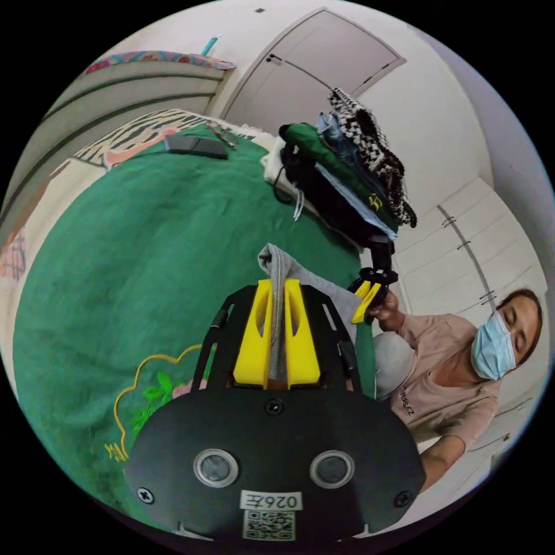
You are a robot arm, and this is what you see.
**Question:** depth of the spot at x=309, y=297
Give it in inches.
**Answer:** 4.1 inches

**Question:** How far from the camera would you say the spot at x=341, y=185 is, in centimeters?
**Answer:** 34.0 centimeters

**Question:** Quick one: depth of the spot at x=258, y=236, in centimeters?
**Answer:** 29.1 centimeters

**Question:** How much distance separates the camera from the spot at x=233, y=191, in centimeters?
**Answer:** 30.4 centimeters

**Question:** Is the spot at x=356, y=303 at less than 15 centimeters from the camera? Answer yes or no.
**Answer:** no

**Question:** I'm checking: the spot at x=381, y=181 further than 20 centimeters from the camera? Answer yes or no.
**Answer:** yes

